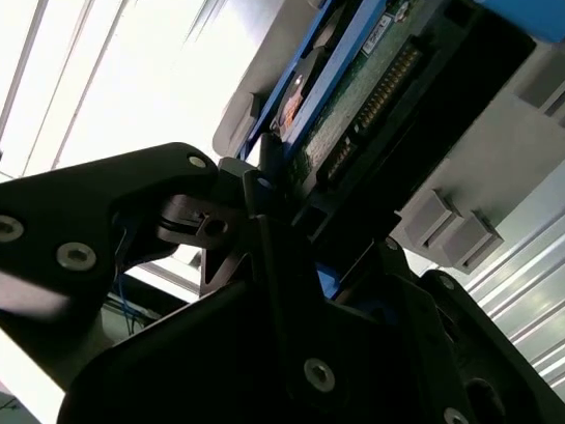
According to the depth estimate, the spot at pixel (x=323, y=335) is 0.08 m from the camera.
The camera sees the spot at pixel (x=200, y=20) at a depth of 0.23 m.
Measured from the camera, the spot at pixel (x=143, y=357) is 0.06 m away.
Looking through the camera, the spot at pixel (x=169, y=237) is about 0.11 m away.
